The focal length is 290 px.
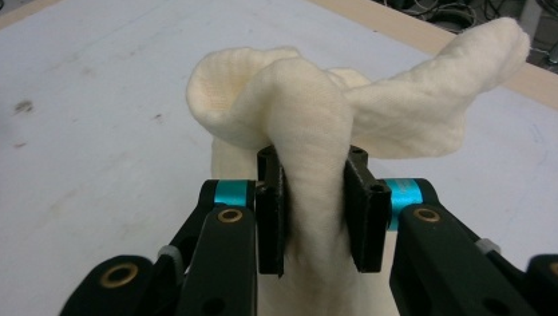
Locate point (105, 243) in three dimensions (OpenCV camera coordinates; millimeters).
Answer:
(-135, 66, 224)

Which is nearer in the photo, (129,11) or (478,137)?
(478,137)

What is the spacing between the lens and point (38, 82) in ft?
1.088

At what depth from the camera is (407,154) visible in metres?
0.161

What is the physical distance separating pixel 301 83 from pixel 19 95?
0.379 metres

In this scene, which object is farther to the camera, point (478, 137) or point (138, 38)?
point (138, 38)

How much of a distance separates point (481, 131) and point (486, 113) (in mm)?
24

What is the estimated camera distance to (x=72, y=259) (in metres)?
0.219

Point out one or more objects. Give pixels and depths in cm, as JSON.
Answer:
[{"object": "cream cloth", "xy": [311, 125], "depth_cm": 8.9}]

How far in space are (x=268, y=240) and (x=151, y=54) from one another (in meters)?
0.339

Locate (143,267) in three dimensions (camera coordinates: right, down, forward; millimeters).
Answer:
(-26, 21, 55)

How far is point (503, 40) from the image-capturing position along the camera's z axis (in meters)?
0.113

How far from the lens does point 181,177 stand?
251 mm

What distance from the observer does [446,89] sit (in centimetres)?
11.3

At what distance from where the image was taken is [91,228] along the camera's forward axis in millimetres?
231

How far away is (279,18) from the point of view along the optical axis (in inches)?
14.46

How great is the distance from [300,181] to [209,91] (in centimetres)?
6.8

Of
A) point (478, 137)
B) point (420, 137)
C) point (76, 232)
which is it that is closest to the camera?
point (420, 137)
